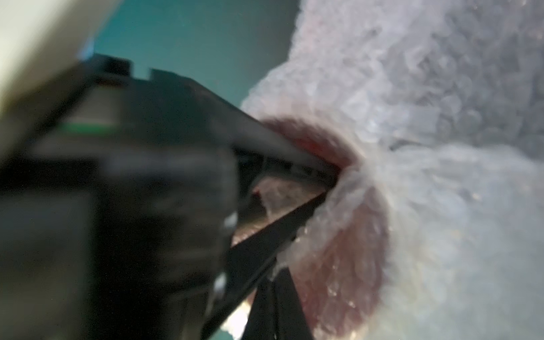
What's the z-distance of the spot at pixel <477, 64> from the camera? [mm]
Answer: 101 mm
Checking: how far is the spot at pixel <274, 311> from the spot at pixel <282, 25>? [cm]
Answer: 17.3 cm
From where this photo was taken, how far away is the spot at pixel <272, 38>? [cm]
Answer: 17.4 cm
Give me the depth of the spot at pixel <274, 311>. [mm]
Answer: 78 mm
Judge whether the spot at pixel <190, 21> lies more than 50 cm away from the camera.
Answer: no
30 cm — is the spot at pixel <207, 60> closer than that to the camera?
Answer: yes
